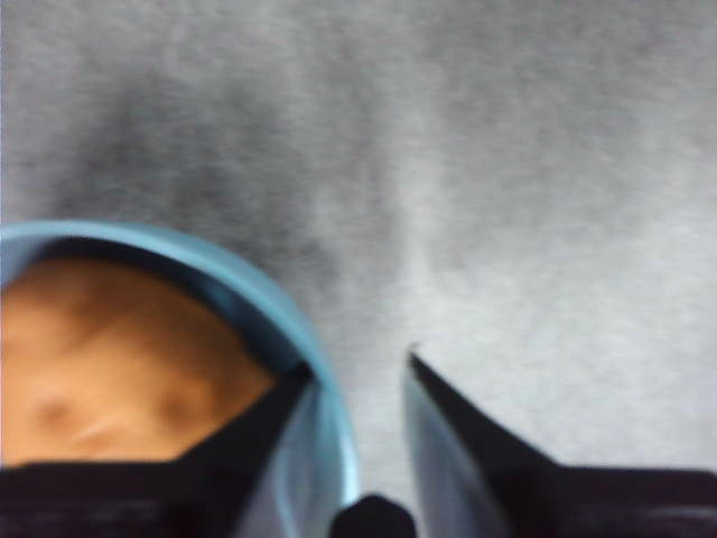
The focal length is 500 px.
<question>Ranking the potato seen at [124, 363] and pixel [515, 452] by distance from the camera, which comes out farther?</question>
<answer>potato seen at [124, 363]</answer>
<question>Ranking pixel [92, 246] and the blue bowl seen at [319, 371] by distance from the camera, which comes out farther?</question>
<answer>pixel [92, 246]</answer>
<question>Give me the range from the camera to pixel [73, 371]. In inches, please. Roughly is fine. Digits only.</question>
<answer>5</answer>
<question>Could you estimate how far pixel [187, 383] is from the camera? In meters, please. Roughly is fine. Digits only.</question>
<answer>0.13</answer>
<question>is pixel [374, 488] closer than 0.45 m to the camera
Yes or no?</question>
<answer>Yes</answer>
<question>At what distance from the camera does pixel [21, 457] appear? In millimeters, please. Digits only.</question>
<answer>131</answer>
